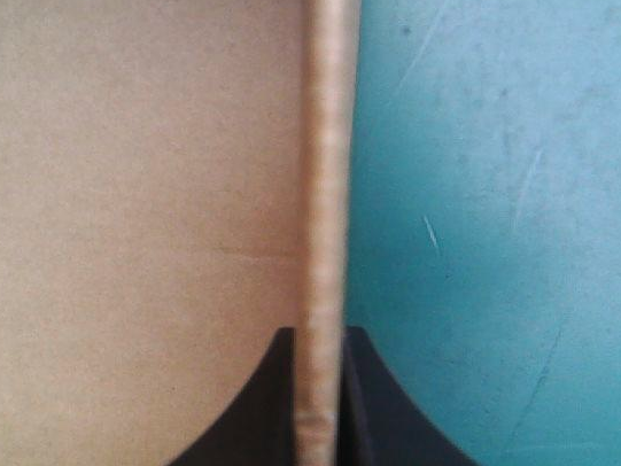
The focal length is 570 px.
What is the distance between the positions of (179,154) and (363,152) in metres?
0.053

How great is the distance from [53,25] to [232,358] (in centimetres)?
11.1

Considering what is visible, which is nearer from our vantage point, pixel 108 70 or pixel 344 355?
pixel 344 355

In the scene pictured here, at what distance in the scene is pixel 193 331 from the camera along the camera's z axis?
17.6 centimetres

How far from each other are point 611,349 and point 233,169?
0.120m

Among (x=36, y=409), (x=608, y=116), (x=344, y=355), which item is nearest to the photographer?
(x=344, y=355)

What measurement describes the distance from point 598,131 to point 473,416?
0.296ft

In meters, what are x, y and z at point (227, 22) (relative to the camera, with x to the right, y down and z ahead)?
(-0.023, -0.058, 0.156)

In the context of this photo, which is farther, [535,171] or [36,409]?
[36,409]

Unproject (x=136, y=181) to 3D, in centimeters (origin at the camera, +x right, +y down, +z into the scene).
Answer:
(-5.2, -1.5, 16.9)

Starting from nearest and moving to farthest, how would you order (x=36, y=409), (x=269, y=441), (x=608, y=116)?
(x=269, y=441)
(x=608, y=116)
(x=36, y=409)

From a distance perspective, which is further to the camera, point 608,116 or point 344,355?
point 608,116

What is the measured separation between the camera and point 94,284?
7.00 inches

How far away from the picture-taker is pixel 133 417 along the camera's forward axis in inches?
7.28

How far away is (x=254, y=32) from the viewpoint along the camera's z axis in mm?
156

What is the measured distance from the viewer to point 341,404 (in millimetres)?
96

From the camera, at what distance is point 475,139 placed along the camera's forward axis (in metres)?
0.157

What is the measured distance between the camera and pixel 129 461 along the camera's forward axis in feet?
0.618

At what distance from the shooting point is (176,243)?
17.1 centimetres

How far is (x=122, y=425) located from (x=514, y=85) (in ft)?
0.517

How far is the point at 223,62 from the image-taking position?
15.8 cm

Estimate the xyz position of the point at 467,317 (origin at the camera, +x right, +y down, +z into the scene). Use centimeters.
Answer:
(4.6, 2.5, 16.8)

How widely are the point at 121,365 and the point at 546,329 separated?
0.427 feet
